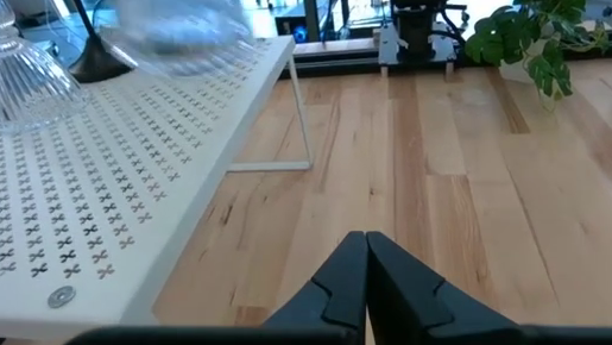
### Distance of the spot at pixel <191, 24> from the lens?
around 0.356 m

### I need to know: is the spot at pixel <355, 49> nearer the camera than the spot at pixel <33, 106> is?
nope

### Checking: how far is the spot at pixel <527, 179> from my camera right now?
around 0.401 m

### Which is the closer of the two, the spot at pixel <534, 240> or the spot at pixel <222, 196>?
the spot at pixel <534, 240>

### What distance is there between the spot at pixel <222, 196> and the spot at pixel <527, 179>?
around 0.346 m

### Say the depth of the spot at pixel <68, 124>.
around 0.300 m

